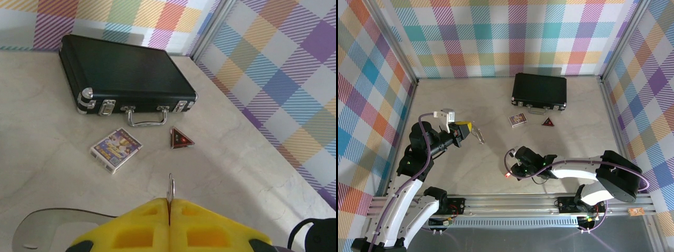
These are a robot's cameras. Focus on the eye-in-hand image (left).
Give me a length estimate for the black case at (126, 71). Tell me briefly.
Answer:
Roughly 31.5 cm.
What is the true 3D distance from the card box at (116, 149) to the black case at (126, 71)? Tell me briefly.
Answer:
That's roughly 19.5 cm.
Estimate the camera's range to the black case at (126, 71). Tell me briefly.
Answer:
Maybe 56.4 cm.
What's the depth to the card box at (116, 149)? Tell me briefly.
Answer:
Close to 45.9 cm.
